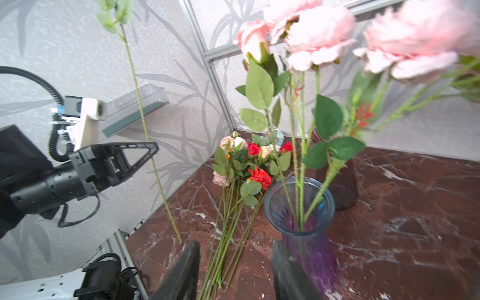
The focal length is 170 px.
<question>Which of the image's two halves, left or right, should you print if you want the peach rose at (319,40) out of the print?</question>
<answer>left</answer>
<question>Which direction, right or left, do you sweep the vase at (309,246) to get it closer to the gripper, as the camera sees it?</question>
<answer>left</answer>
<question>If rows were numbered upward starting from the bottom edge, which of the peach rose at (319,40) or the vase would be in a higher-numbered row?</question>
<answer>the peach rose</answer>
